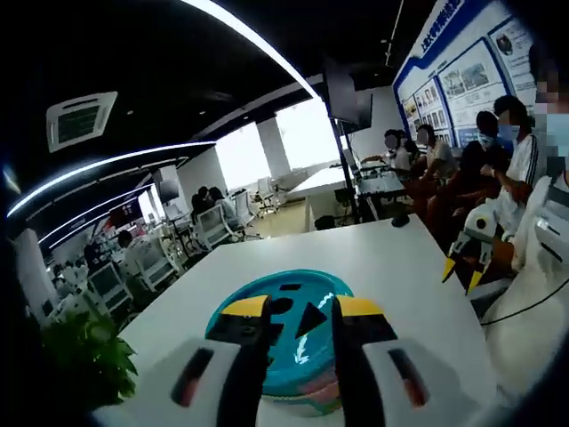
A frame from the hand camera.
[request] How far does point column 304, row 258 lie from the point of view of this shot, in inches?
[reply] 26.0
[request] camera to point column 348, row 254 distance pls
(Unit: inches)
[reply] 23.7
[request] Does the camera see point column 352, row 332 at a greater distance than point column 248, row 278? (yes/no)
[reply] No
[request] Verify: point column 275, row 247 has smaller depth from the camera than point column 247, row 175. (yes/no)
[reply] Yes
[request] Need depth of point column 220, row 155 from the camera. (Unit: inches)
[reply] 208.4
